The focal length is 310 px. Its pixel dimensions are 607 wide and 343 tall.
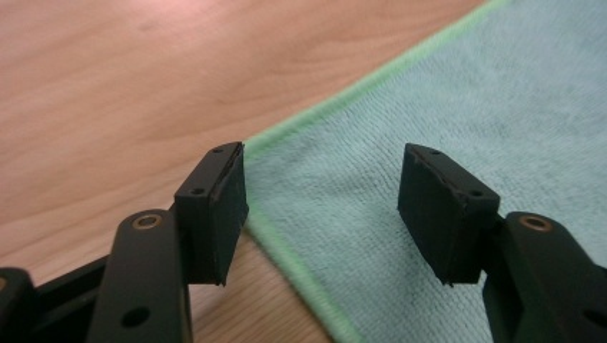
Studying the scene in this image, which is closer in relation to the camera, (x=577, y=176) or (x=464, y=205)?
(x=464, y=205)

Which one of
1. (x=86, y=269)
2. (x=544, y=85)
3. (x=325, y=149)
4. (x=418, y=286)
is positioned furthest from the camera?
(x=544, y=85)

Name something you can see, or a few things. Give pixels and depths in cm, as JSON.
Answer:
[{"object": "cloth", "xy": [458, 107], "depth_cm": 13.9}]

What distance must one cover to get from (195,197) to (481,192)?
0.066m

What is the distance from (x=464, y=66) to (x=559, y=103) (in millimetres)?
46

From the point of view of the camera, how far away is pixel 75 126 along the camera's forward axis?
0.406ft

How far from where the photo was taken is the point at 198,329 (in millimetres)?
100

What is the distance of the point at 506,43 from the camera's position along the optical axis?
15.6 cm

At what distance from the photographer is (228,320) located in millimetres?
101

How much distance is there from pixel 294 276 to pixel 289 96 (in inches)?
2.95

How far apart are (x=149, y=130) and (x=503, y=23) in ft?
0.595

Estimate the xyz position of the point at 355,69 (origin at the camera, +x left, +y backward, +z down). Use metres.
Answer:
(-0.024, -0.144, -0.048)

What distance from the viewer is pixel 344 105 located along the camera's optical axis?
0.446 feet

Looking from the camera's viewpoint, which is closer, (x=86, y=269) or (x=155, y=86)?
(x=86, y=269)

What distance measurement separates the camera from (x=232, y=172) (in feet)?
0.278

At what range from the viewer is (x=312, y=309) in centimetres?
10.4

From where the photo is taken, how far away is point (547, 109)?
14.2 cm

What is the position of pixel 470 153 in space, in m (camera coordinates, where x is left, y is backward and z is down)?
(-0.070, -0.131, -0.008)
